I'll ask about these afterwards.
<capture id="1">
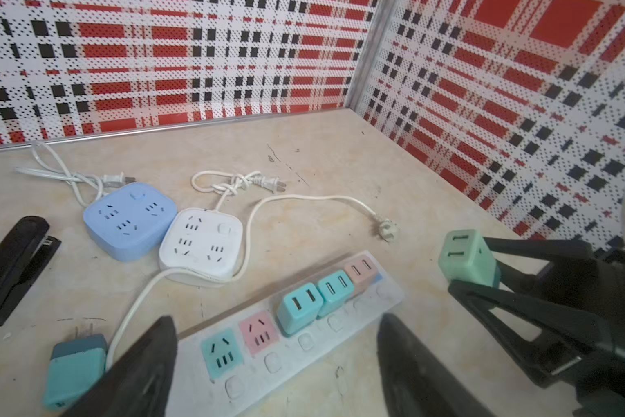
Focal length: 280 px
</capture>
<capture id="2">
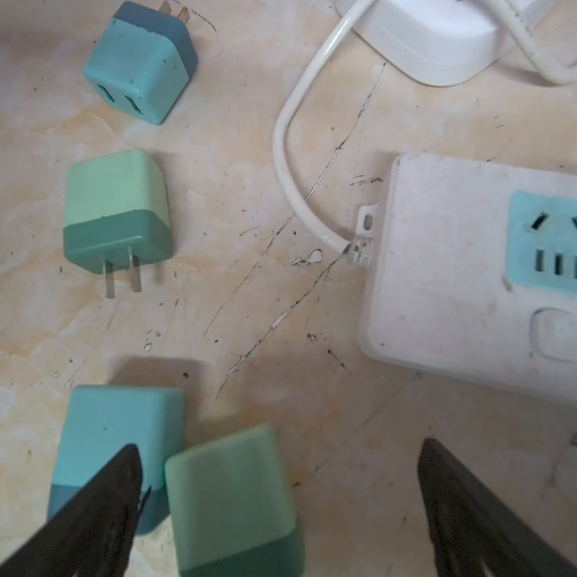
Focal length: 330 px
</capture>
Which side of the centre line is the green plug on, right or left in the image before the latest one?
right

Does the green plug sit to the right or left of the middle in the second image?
left

